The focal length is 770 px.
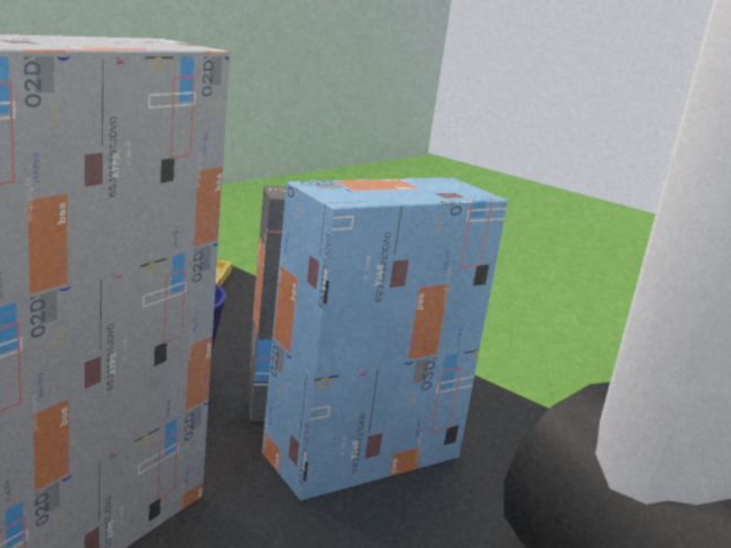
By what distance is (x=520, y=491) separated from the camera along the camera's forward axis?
346 mm

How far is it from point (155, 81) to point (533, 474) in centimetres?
26.4

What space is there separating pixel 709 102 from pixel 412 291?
287 millimetres

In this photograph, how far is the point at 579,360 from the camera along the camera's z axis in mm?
2665

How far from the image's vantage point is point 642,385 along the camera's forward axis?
29.3 centimetres

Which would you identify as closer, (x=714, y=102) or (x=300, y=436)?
(x=714, y=102)

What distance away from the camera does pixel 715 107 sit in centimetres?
26.1

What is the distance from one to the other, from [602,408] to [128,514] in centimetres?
29.3

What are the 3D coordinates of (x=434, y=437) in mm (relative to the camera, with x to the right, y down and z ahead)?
(53, 126, 595)

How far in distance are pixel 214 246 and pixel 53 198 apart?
0.407 feet

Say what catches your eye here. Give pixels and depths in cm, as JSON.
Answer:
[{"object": "box", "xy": [376, 327], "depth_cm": 52.3}]

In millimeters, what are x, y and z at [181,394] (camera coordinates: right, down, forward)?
(-115, 75, 481)

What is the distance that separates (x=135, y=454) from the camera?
460mm

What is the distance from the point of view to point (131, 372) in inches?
17.21

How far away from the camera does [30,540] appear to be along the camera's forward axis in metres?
0.406

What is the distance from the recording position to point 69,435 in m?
0.409

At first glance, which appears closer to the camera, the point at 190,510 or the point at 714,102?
the point at 714,102
